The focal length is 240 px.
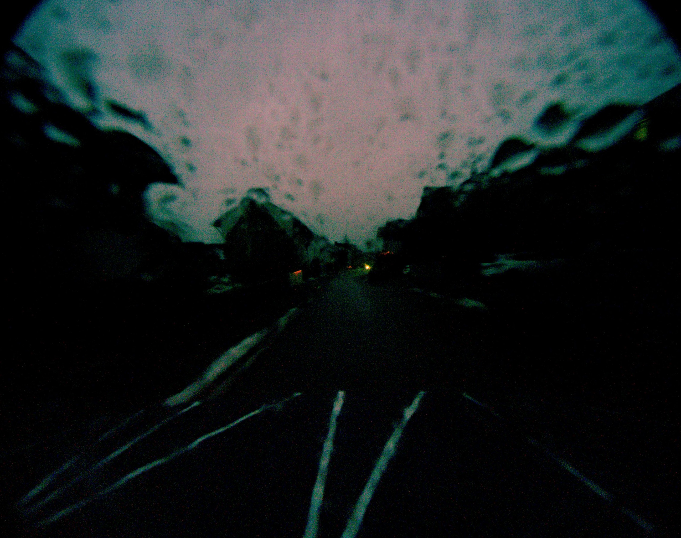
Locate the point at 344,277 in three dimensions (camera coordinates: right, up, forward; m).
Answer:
(0.47, -0.96, 37.96)

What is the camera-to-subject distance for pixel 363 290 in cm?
1753

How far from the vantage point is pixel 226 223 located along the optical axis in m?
28.4

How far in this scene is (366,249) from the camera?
4580 cm

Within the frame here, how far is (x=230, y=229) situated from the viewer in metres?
28.5

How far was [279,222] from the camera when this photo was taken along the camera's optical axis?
1123 inches

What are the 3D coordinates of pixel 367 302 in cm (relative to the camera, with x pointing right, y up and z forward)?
(123, -147, 1142)

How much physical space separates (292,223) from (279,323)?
23.1m

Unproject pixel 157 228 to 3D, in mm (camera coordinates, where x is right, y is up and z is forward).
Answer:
(-7009, 1653, 9088)

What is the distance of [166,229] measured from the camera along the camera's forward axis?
931 cm

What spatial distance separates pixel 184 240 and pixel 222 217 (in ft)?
66.4

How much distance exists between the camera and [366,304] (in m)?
11.1

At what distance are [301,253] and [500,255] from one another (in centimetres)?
2381

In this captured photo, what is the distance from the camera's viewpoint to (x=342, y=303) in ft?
38.2

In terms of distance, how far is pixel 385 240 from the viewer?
6138cm
